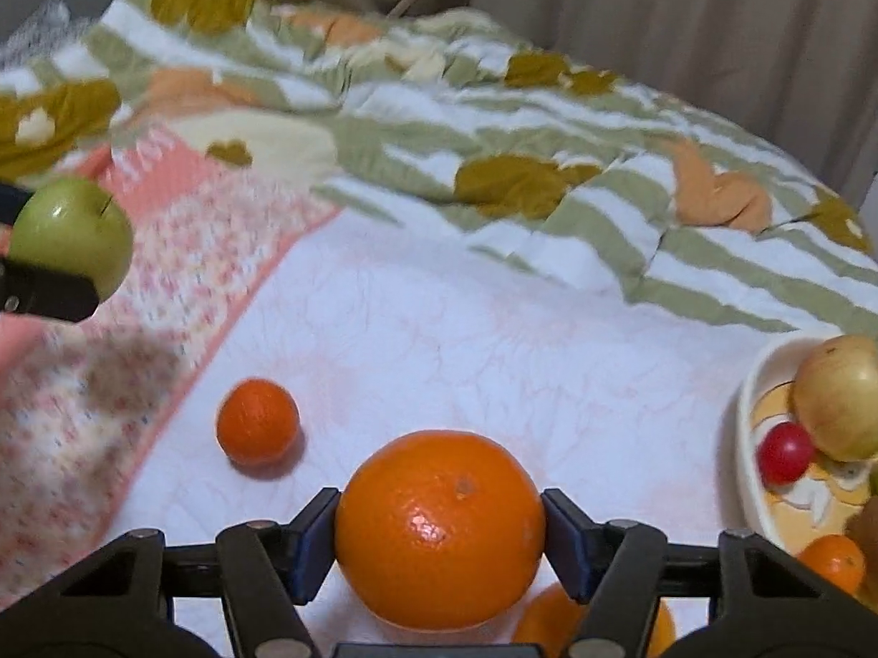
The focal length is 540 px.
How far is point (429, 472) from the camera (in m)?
0.122
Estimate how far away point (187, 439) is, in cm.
22.1
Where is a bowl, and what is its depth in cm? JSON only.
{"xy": [750, 486], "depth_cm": 20.0}
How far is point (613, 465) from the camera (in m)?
0.239
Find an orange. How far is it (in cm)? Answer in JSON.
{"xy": [440, 521], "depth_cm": 11.4}
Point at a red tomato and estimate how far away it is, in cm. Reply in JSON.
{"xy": [786, 450], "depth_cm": 22.3}
